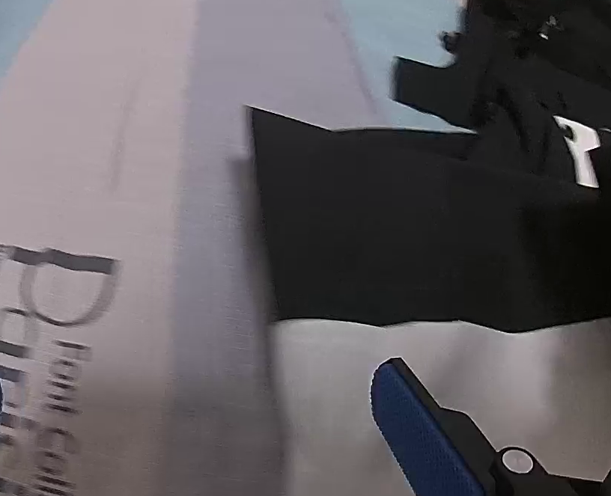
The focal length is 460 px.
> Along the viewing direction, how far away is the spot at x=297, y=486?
0.165 meters
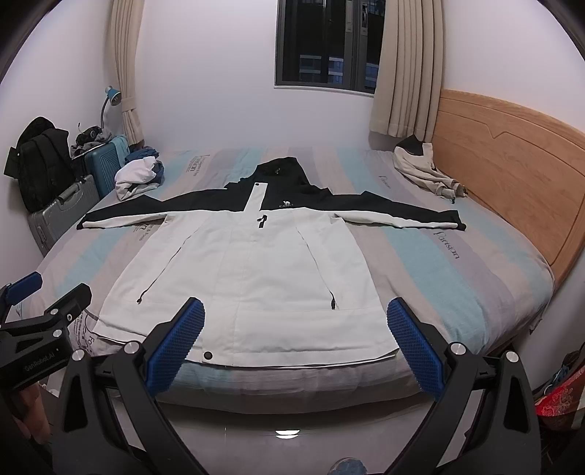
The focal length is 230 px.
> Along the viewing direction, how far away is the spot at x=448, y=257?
0.534 meters
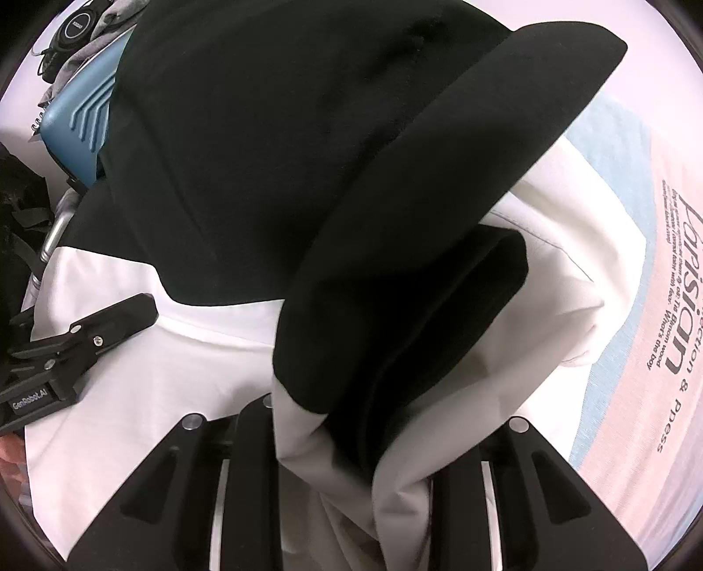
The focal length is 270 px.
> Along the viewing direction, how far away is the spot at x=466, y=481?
0.052 meters
